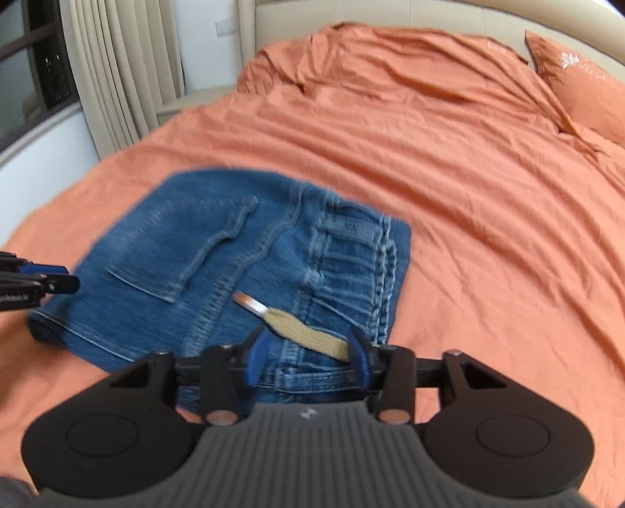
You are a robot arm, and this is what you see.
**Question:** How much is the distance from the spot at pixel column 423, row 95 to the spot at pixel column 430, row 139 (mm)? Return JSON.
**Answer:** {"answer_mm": 264}

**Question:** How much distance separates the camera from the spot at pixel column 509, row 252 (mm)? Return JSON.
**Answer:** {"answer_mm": 242}

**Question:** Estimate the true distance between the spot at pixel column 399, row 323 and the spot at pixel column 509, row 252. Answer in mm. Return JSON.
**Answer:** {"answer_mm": 143}

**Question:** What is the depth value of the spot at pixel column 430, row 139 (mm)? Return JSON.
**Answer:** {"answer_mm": 427}

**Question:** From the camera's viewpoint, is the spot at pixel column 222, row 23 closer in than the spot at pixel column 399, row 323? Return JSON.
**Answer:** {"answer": false}

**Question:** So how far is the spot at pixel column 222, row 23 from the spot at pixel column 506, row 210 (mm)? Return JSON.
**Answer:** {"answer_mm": 1484}

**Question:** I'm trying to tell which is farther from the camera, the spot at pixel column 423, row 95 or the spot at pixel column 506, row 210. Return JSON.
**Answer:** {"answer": "spot at pixel column 423, row 95"}

